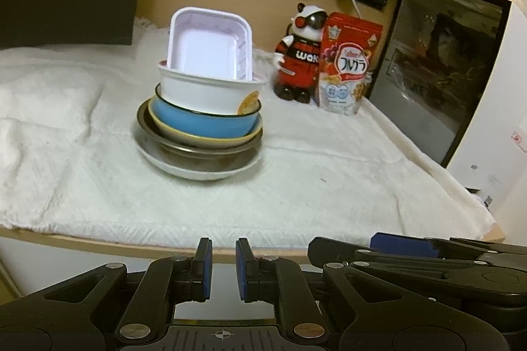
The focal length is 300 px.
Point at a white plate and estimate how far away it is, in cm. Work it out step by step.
Pixel: (188, 168)
Endpoints: (139, 149), (249, 169)
Size in pixels = √((249 − 139)² + (169 − 149)²) = 112 px
Actual size ≈ 13.8 cm
Depth = focal length × actual size ÷ size in pixels = 300 × 13.8 ÷ 112 = 37.0 cm
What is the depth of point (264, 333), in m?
0.06
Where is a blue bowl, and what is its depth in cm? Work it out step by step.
Pixel: (193, 122)
Endpoints: (149, 106), (255, 123)
Size in pixels = √((255 − 149)² + (123 − 106)²) = 107 px
Actual size ≈ 13.5 cm
Depth = focal length × actual size ÷ size in pixels = 300 × 13.5 ÷ 107 = 37.9 cm
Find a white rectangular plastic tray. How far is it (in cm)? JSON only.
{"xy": [210, 42], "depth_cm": 40.7}
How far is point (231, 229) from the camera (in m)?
0.34
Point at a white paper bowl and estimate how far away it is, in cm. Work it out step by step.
Pixel: (212, 96)
Endpoints: (160, 82), (256, 101)
Size in pixels = √((256 − 160)² + (101 − 82)²) = 98 px
Actual size ≈ 12.0 cm
Depth = focal length × actual size ÷ size in pixels = 300 × 12.0 ÷ 98 = 36.7 cm
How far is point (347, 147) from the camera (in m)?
0.56
